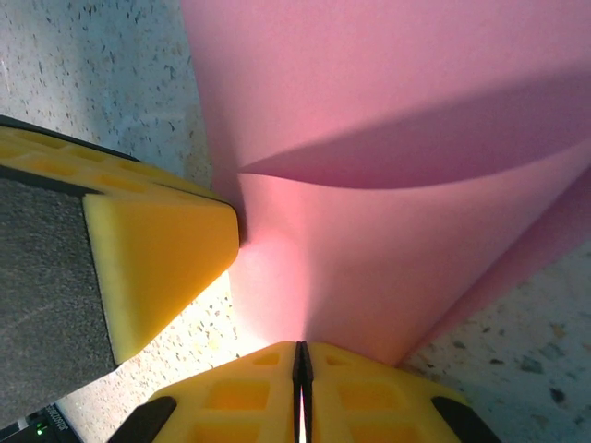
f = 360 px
| the point at x=183, y=293 z-depth | 0.081 m. |
| the point at x=279, y=231 z-depth | 0.090 m. |
| the point at x=531, y=188 z-depth | 0.053 m. |
| the point at x=476, y=243 z-depth | 0.061 m. |
| the point at x=155, y=118 z-depth | 0.114 m. |
| the point at x=358, y=233 z-depth | 0.075 m. |
| point-to-point distance the point at x=358, y=233–the point at x=422, y=154 | 0.021 m. |
| true distance the point at x=183, y=293 to the point at x=279, y=231 | 0.027 m. |
